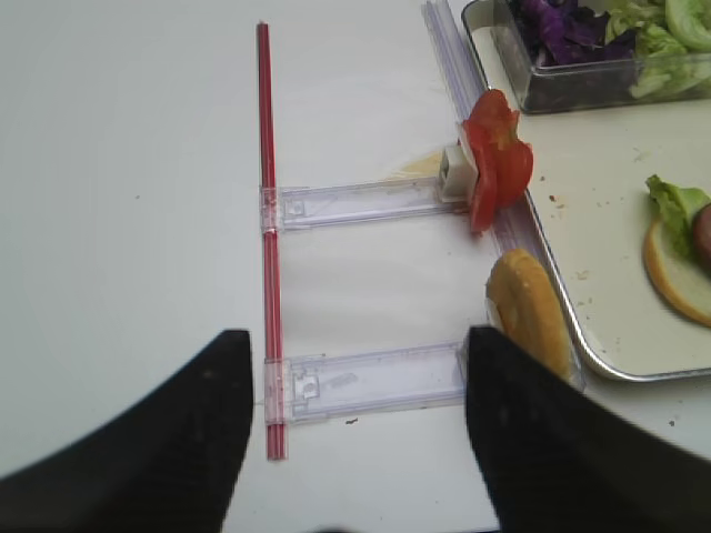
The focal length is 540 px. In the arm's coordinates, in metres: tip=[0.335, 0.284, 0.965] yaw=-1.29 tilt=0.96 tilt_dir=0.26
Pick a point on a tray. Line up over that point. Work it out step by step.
Tray: at (596, 156)
Where the gripper would land: (347, 506)
Gap right in the image ≈ 0.193 m
Gap up in the image ≈ 0.244 m
Image right, in the arm's axes = (cos(yaw), sin(yaw)) = (cos(-1.29), sin(-1.29)) = (0.277, -0.961)
Image up, in the arm's axes = (-sin(yaw), cos(yaw)) = (0.961, 0.277)
Move = gap right · image right + gap up · image up = 0.193 · (0.277, -0.961) + 0.244 · (0.961, 0.277) = (0.288, -0.118) m
New position = tip + move = (0.335, 0.284) + (0.288, -0.118) = (0.623, 0.166) m
Length of the move = √(0.288² + (-0.118)²) = 0.311 m
Lined up before the move (within 0.02 m)? 0.311 ≥ 0.02, so no
